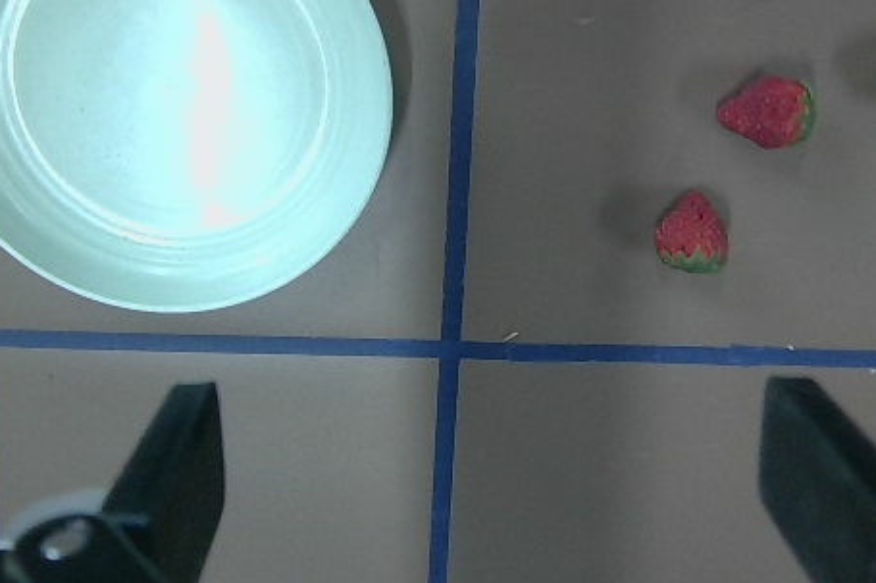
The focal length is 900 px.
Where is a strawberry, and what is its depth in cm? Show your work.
Location: (690, 237)
Opposite edges: (691, 191), (691, 272)
Apparent size = 272 - 191 = 81 px
Physical size ≈ 3.7 cm
Depth = focal length × physical size / apparent size = 900 × 3.7 / 81 = 41.1 cm
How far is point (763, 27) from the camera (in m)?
0.390
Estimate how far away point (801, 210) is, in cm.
41.7
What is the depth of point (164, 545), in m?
0.113
